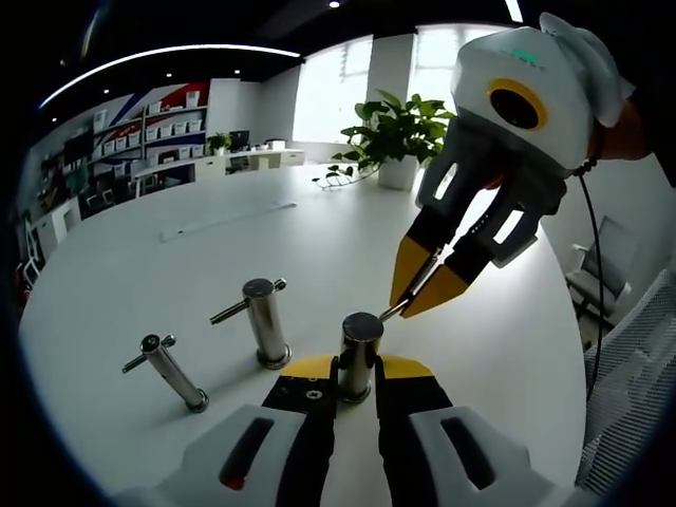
Please tell me the depth of the spot at column 330, row 148 as seen from the camera. -> The depth is 3.384 m.
Does this frame include the upright metal pin? -> yes
I want the one farther from the camera, the spot at column 303, row 331 or the spot at column 318, row 380. -> The farther one is the spot at column 303, row 331.
